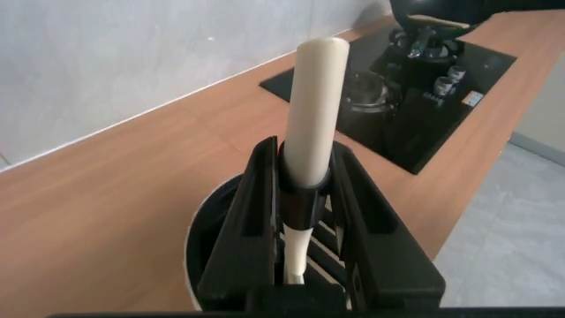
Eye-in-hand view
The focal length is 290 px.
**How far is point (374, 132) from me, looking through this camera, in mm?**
Approximately 547 mm.

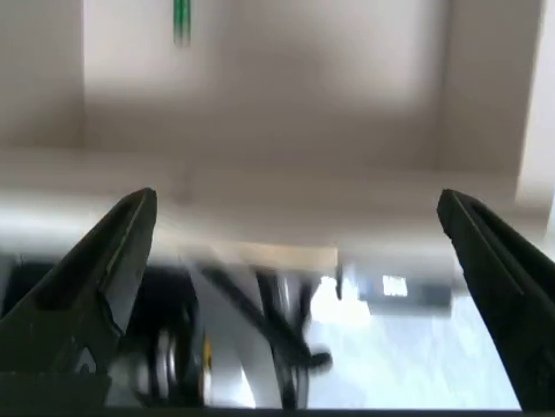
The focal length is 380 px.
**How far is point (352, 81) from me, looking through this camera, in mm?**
Approximately 362 mm.

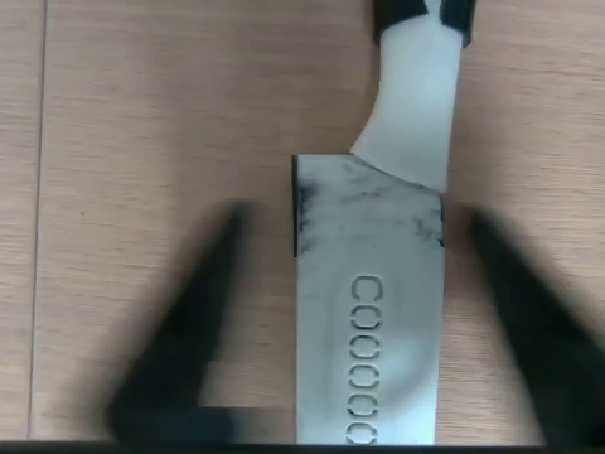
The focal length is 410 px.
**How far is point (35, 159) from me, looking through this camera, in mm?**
Approximately 153 mm.

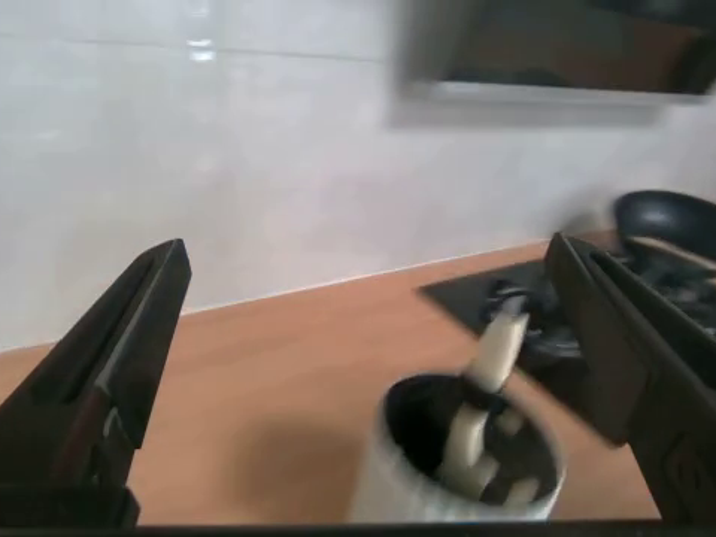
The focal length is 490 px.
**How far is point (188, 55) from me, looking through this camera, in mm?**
Approximately 622 mm.

